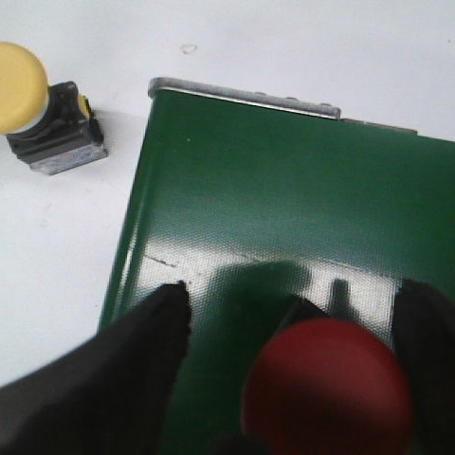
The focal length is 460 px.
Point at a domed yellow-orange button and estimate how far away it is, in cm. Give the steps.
Position in the image: (17, 75)
Edge pixels: (18, 45), (18, 129)
Size in pixels = 129 - 45 = 84 px
Actual size ≈ 3.4 cm
Depth = focal length · actual size / size in pixels = 460 · 3.4 / 84 = 18.6 cm
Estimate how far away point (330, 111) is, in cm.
19.1
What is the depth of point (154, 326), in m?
0.101
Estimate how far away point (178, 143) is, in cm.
18.9
